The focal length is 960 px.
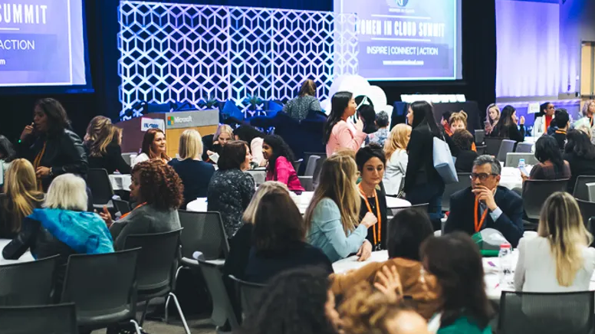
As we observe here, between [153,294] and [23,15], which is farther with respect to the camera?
[23,15]

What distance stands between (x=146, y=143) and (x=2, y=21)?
412 cm

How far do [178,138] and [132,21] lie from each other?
2221 millimetres

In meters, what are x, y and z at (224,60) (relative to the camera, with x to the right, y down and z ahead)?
(-1.07, -1.56, 14.11)

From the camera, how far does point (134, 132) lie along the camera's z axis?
1204 cm

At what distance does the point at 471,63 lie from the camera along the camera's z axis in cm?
2060

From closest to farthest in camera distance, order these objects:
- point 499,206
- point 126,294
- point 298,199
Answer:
point 126,294
point 499,206
point 298,199

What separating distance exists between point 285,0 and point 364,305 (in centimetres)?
1378

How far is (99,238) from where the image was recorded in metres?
5.28

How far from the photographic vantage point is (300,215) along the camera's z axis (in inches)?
172

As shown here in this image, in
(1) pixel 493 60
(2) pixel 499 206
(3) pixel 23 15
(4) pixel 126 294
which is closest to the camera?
(4) pixel 126 294

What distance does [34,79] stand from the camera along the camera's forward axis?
39.0 ft

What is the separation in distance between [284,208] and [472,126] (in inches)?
608

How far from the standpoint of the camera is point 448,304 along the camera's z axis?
10.4 ft

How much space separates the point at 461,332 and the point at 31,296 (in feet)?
8.07

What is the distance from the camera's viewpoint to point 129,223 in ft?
19.4

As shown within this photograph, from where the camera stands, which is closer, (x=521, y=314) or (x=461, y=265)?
(x=461, y=265)

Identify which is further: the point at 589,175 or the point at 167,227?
the point at 589,175

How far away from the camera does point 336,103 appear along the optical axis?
918cm

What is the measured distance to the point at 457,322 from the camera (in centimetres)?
312

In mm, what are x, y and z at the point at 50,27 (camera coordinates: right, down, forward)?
(-3091, -1746, 12013)

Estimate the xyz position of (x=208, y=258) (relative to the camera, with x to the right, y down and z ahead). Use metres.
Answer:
(-0.61, 0.63, 6.58)

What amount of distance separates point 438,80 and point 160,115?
9.02m
